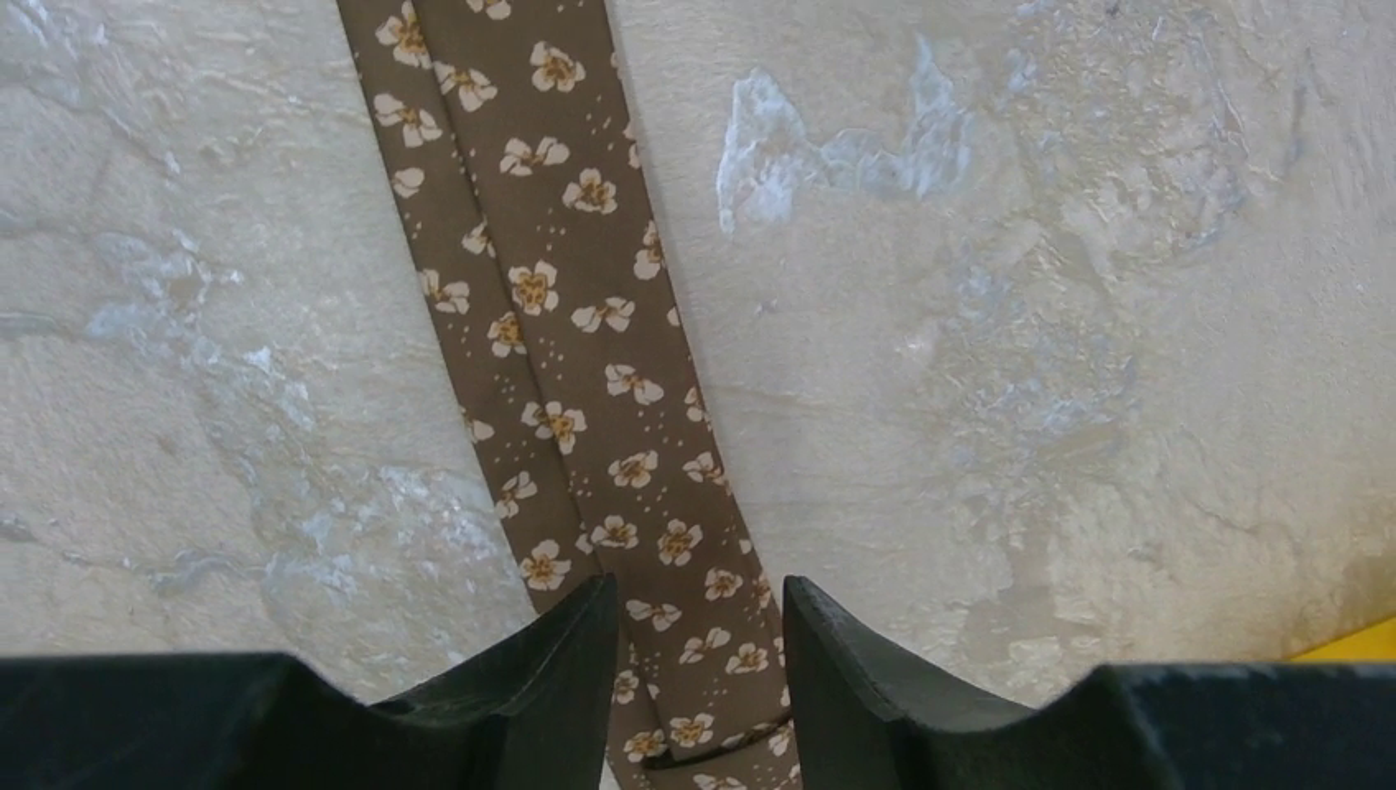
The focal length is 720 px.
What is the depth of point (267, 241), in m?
0.140
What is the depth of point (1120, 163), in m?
0.167
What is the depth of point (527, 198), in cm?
14.0
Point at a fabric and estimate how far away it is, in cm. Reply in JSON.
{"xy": [486, 73], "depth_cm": 13.3}
